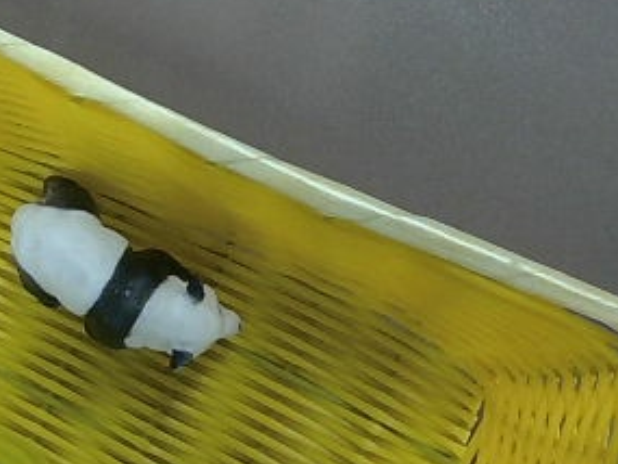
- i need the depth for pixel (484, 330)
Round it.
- Roughly 13in
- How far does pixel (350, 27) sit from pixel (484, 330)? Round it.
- Roughly 5in
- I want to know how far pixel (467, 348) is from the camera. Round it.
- Roughly 14in
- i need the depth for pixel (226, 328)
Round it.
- Roughly 13in
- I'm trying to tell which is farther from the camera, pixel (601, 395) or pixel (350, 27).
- Pixel (350, 27)
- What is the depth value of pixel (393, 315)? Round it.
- Roughly 14in
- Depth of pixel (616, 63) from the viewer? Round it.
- Roughly 15in
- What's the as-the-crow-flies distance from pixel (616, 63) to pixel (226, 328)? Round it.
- Roughly 7in
